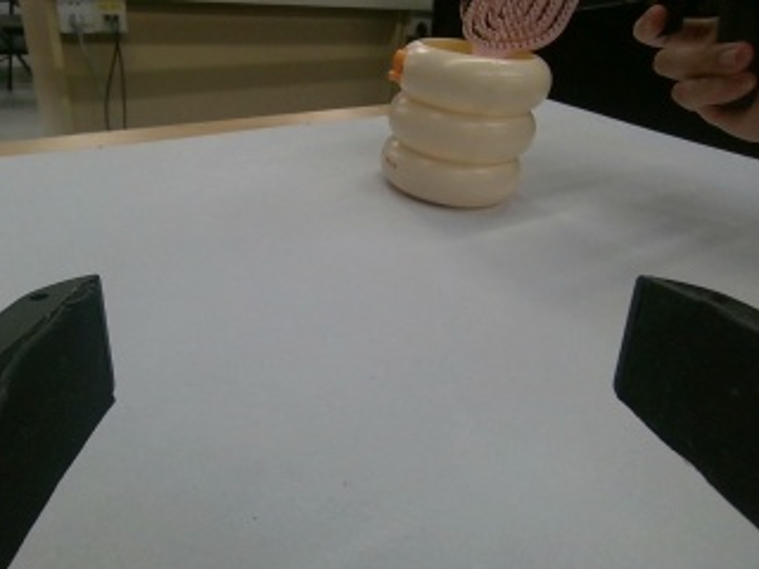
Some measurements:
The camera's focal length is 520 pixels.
How far are the pink brush @ (508, 27) and the cream holder @ (461, 112) from each other? (Unit: cm)
=> 5.8 centimetres.
i wonder if the cream holder is wider than 7 centimetres
True or false?
=> True.
Find the depth of the pink brush. (Unit: cm)
=> 32.0 centimetres.
What's the depth to the cream holder? (Unit: cm)
=> 33.1 centimetres.
